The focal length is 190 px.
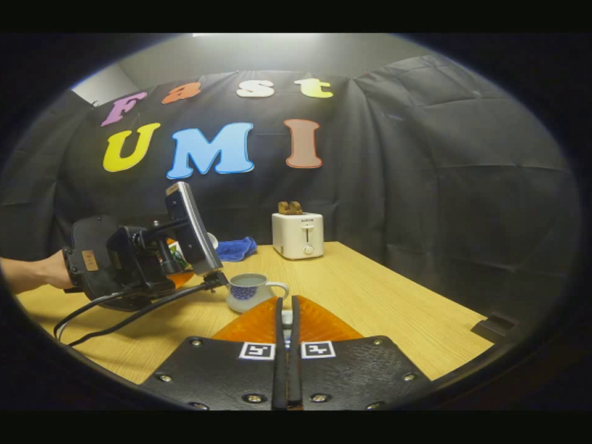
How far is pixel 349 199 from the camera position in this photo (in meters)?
0.805

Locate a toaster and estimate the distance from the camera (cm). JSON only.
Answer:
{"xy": [298, 234], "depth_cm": 56.9}

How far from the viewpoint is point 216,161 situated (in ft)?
2.259

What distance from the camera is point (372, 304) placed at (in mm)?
298

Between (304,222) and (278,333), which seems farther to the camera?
(304,222)

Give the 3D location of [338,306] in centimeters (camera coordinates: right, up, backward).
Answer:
(8.3, -17.2, -30.2)

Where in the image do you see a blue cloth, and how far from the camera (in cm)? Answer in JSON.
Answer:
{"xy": [236, 248], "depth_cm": 61.0}

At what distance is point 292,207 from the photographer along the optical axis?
25.02 inches

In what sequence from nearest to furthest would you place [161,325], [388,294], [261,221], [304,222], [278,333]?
1. [278,333]
2. [161,325]
3. [388,294]
4. [304,222]
5. [261,221]

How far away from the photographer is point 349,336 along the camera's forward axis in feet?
0.244

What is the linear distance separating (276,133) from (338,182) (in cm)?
36.9

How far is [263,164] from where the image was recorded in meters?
0.733

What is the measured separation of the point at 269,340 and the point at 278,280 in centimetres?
36.4

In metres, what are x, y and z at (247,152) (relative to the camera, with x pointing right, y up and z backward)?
(-0.192, 0.333, -0.710)

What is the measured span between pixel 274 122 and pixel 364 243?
719mm

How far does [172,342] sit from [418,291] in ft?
1.600

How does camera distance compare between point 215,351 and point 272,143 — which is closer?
point 215,351

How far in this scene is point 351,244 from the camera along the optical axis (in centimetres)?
80.8

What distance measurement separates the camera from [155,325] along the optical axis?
0.183m
